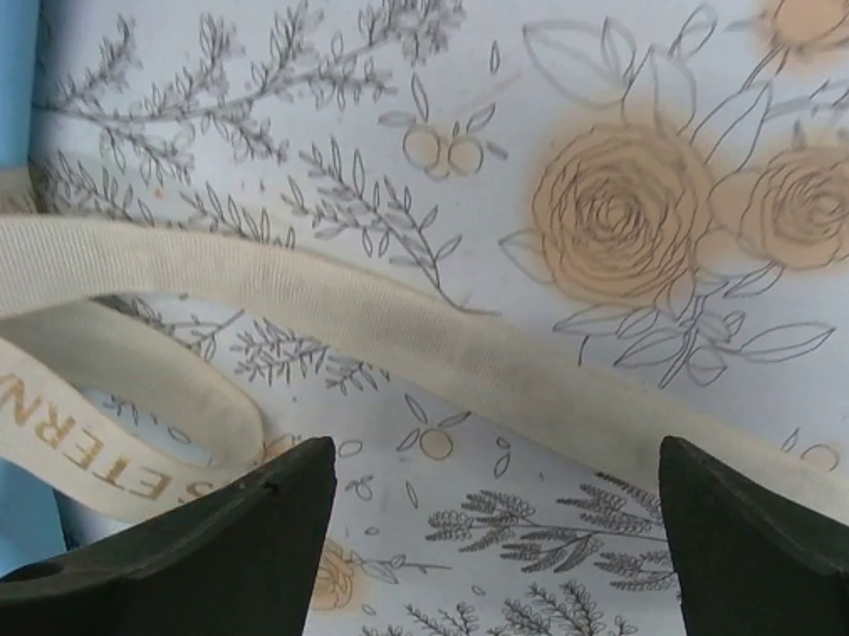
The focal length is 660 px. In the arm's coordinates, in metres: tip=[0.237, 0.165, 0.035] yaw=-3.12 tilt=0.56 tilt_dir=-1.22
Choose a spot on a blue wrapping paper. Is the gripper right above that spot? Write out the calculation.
Blue wrapping paper: pixel (14, 531)
Spot straight below the gripper: (514, 411)
Error right in the picture ≈ -0.135 m
Error up in the picture ≈ -0.034 m
Picture right, in the arm's axes = (cos(yaw), sin(yaw)) = (cos(-3.12), sin(-3.12)) = (-1.000, -0.022)
Picture up, in the arm's axes = (-sin(yaw), cos(yaw)) = (0.022, -1.000)
Move = error right * picture right + error up * picture up = -0.135 * (-1.000, -0.022) + (-0.034) * (0.022, -1.000) = (0.134, 0.037) m
New position = tip + move = (0.237, 0.165) + (0.134, 0.037) = (0.371, 0.202) m
Length of the move = sqrt(0.134^2 + 0.037^2) = 0.139 m
Lined up (within 0.02 m)? 0.139 >= 0.02, so no
